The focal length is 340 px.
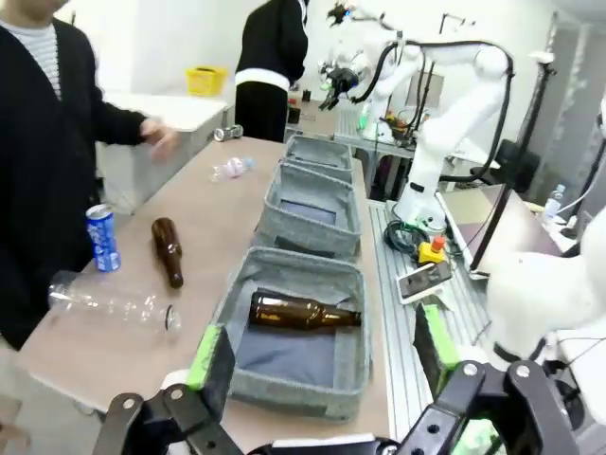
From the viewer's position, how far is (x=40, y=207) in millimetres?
498

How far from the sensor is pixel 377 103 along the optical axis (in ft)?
7.201

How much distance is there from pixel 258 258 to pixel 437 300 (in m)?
0.552

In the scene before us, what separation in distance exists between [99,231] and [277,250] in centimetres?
33.3

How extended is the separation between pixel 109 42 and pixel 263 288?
2041 mm

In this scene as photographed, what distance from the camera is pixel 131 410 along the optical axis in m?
0.082

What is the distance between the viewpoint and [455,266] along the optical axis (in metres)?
1.068

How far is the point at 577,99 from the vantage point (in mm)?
2675

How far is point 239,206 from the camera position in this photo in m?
0.897

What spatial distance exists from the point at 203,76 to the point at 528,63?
3.882m

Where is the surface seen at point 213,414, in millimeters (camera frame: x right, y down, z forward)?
(-30, 61, 103)

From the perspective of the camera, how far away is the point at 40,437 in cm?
88.2

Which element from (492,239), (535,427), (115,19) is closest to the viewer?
(535,427)

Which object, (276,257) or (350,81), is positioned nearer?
(276,257)

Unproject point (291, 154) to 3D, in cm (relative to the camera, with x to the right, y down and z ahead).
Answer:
(-4.4, -29.0, 125.6)

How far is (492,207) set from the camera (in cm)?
125.1

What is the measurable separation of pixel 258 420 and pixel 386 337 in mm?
447

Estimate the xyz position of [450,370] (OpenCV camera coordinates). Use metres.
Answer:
(0.047, 0.044, 0.097)

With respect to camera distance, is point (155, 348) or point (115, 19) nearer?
point (155, 348)

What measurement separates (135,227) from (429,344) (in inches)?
29.88

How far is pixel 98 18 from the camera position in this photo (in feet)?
5.213

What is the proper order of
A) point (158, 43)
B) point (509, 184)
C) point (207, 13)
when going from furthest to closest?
point (207, 13), point (158, 43), point (509, 184)
